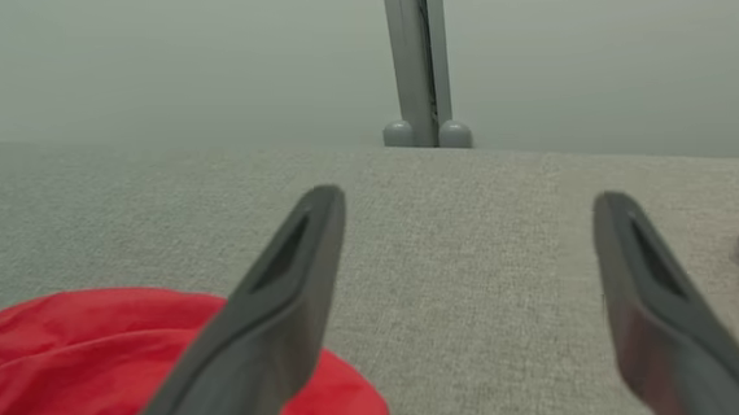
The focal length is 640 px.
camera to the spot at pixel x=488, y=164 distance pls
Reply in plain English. The depth of the spot at pixel x=488, y=164 is 0.445 meters.
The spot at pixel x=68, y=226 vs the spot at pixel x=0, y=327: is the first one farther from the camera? Yes.
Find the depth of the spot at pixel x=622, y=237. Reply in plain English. Looking through the camera, the spot at pixel x=622, y=237 is about 0.088 meters away.
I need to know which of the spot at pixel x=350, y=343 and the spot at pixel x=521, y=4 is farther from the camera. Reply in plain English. Of the spot at pixel x=350, y=343 and the spot at pixel x=521, y=4, the more remote from the camera is the spot at pixel x=521, y=4.
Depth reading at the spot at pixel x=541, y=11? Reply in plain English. Relative to the camera, the spot at pixel x=541, y=11 sits at a depth of 0.643 meters.
